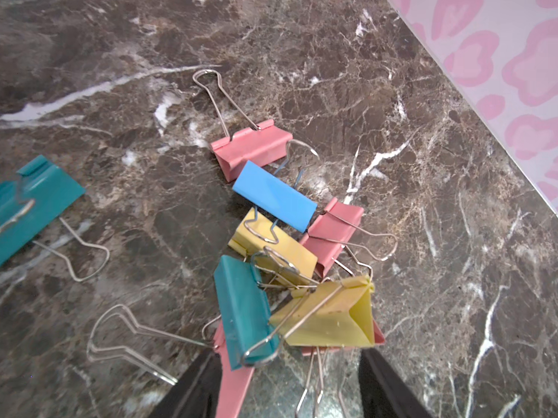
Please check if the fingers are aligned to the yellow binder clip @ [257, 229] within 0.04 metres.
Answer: yep
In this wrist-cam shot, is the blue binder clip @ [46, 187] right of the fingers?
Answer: nope
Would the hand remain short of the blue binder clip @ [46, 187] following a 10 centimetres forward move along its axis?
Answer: nope
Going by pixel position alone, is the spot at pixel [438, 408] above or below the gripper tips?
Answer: below
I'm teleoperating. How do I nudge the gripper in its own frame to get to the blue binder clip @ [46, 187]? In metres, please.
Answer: 0.118 metres to the left, 0.047 metres up, 0.052 metres forward
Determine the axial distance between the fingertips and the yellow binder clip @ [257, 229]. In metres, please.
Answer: 0.066 metres
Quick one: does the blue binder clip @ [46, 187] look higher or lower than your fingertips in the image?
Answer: higher
